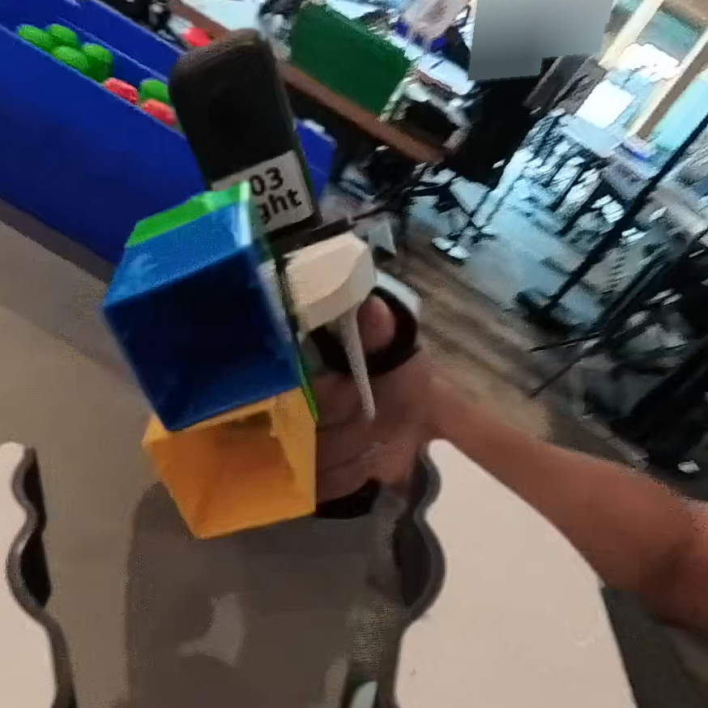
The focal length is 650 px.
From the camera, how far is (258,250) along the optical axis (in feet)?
0.450

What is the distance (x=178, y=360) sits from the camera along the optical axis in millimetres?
138

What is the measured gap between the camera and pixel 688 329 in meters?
3.667

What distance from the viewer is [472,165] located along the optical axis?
387.7 centimetres

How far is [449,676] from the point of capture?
7.2 cm

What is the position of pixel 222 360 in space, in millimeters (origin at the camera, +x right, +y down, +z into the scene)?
(-30, 2, 142)

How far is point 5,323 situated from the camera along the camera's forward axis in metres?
0.343

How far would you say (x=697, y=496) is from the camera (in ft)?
10.047

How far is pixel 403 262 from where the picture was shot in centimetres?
357.5

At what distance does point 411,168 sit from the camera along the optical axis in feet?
6.691
